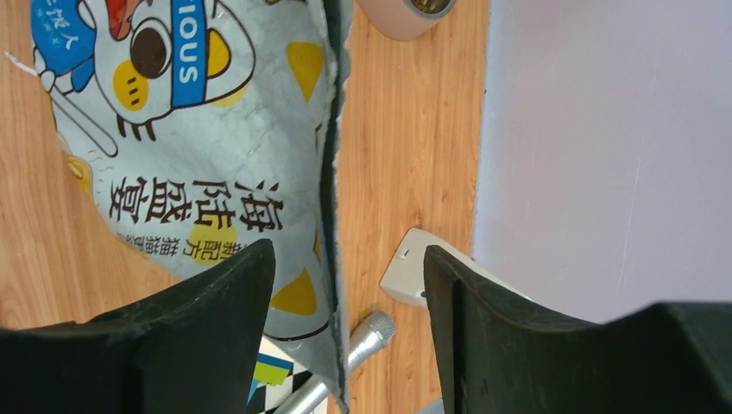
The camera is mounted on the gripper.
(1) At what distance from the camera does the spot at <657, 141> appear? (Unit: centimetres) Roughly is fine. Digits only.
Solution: 49
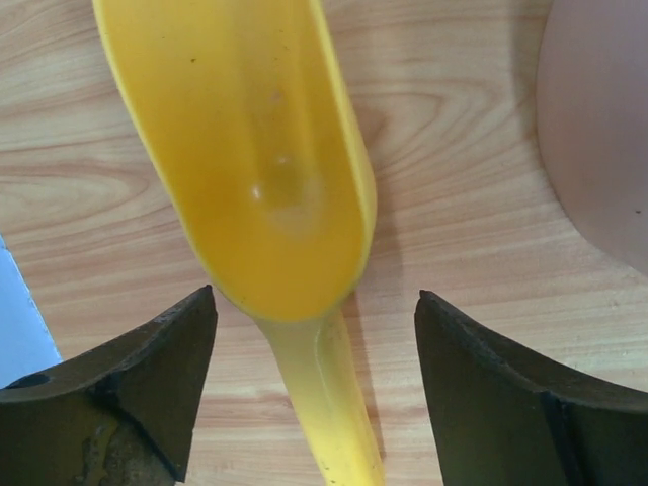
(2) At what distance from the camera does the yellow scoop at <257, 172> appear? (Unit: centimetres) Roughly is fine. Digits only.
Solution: 12
